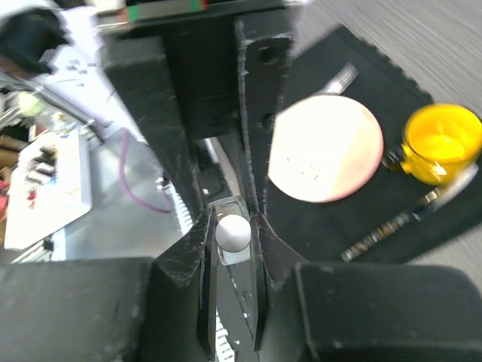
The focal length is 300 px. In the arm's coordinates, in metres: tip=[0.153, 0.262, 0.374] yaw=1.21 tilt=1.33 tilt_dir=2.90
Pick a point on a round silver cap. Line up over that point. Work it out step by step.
Round silver cap: pixel (232, 232)
Going straight down, the gripper lands at: (236, 216)
Error right in the image ≈ 0.009 m
Error up in the image ≈ -0.015 m
Image right, in the arm's axes = (cos(yaw), sin(yaw)) = (cos(1.21), sin(1.21)) = (0.353, 0.936)
Image up, in the arm's axes = (-sin(yaw), cos(yaw)) = (-0.936, 0.353)
Move = error right × image right + error up × image up = 0.009 × (0.353, 0.936) + (-0.015) × (-0.936, 0.353) = (0.017, 0.003) m
New position = tip + move = (0.153, 0.262) + (0.017, 0.003) = (0.170, 0.265) m
Distance to move = √(0.017² + 0.003²) = 0.017 m
Lined up to begin with (within 0.02 m)? 0.017 < 0.02, so yes
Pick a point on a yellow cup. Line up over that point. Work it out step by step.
Yellow cup: pixel (440, 143)
Going straight down, the gripper lands at: (236, 216)
Error right in the image ≈ 0.179 m
Error up in the image ≈ 0.191 m
Image right, in the arm's axes = (cos(yaw), sin(yaw)) = (cos(1.21), sin(1.21)) = (0.353, 0.936)
Image up, in the arm's axes = (-sin(yaw), cos(yaw)) = (-0.936, 0.353)
Move = error right × image right + error up × image up = 0.179 × (0.353, 0.936) + 0.191 × (-0.936, 0.353) = (-0.116, 0.235) m
New position = tip + move = (0.153, 0.262) + (-0.116, 0.235) = (0.037, 0.497) m
Distance to move = √((-0.116)² + 0.235²) = 0.262 m
Lined up to begin with (within 0.02 m)? 0.262 ≥ 0.02, so no
